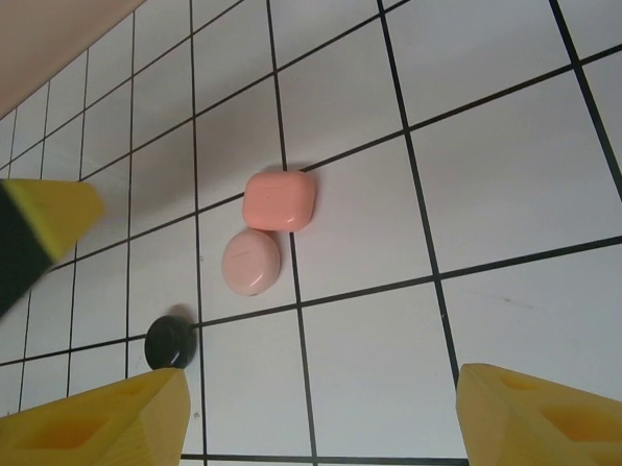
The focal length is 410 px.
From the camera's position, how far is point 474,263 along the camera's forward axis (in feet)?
0.77

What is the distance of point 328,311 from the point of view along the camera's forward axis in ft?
0.92

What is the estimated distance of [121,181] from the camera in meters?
0.45

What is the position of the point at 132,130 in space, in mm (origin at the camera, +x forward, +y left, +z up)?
(458, 199, 114)

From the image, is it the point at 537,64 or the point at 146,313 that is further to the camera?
the point at 146,313

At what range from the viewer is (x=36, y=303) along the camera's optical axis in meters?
0.50

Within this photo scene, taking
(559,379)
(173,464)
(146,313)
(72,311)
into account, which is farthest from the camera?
(72,311)

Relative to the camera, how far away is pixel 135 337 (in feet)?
1.26

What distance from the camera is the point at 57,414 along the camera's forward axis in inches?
2.76

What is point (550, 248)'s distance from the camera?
216mm

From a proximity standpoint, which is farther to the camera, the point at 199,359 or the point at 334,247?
the point at 199,359

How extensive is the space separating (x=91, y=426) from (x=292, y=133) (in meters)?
0.28

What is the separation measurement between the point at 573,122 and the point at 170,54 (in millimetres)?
394

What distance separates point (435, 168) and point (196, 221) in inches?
8.45

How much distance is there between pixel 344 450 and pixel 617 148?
229 millimetres

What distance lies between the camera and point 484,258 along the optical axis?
232 millimetres

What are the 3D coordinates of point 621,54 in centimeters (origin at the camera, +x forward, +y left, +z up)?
(21.6, -16.4, 9.4)
